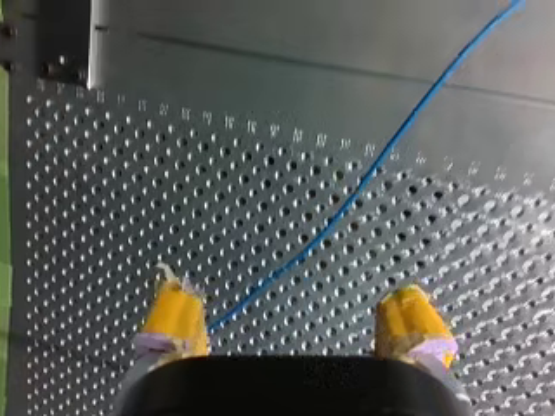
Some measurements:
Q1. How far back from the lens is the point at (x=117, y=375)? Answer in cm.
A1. The distance from the camera to the point at (x=117, y=375) comes out to 54.1cm.

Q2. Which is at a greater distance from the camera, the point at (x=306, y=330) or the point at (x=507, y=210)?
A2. Of the pair the point at (x=306, y=330) and the point at (x=507, y=210), the one farther out is the point at (x=306, y=330).

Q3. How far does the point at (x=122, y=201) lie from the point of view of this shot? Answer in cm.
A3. In camera coordinates, the point at (x=122, y=201) has a depth of 48.6cm.

